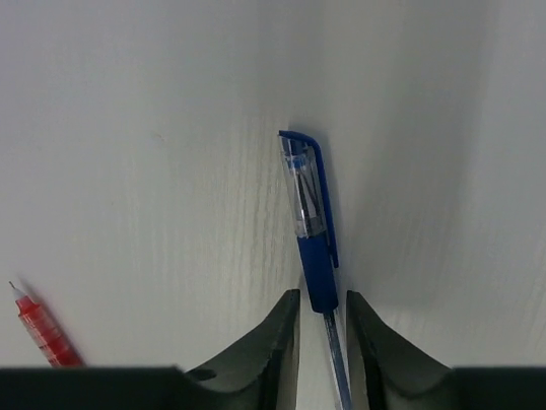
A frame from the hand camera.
### Is it untrue that the blue pen located at (299, 149) is not right of the red pen located at (52, 340)?
[A] yes
[B] no
A

### Scanning upward from the bottom edge of the image, which of the red pen located at (52, 340) or the blue pen located at (299, 149) do you hit last?
[A] the red pen
[B] the blue pen
B

### In this photo, which way should my eyes move to go from the blue pen located at (299, 149) to the red pen located at (52, 340), right or left?
[A] left
[B] right
A

